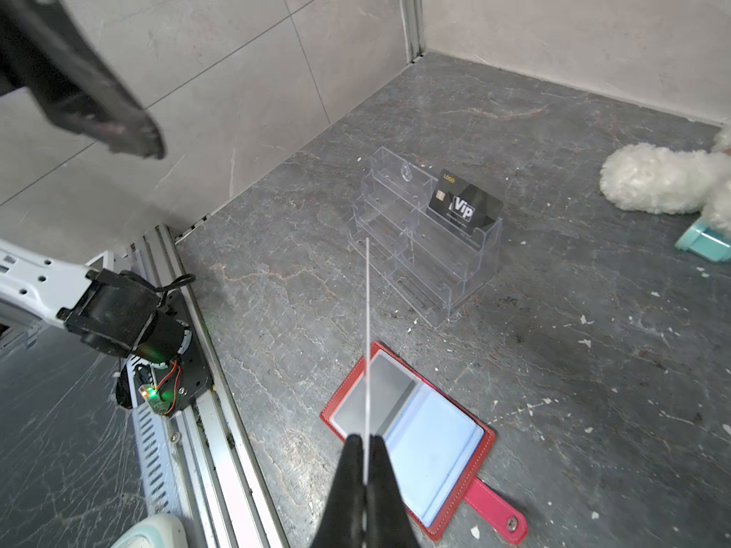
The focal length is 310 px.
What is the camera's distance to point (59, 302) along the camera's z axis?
32.7cm

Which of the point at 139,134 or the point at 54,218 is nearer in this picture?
the point at 139,134

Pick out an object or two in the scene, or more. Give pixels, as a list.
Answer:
- clear acrylic rack (423,256)

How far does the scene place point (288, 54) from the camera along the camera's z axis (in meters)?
0.63

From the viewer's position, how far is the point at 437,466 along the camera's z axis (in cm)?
29.3

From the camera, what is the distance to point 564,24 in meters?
0.51

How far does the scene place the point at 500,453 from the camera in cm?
29.2

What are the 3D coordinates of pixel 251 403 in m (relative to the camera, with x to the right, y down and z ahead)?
(-0.144, 0.153, 0.389)

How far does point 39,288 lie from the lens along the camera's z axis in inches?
12.61

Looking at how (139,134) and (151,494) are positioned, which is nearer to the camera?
(139,134)

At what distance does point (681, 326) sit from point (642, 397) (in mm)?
83

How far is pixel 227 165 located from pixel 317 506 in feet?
2.09

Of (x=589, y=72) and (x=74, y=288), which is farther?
(x=589, y=72)

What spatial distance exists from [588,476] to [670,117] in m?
0.47

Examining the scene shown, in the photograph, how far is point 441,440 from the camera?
0.994ft

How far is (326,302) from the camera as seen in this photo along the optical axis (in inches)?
17.22

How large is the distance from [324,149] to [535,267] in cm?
46.0

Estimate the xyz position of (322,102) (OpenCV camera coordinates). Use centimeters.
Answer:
(-10.2, -38.1, 73.0)
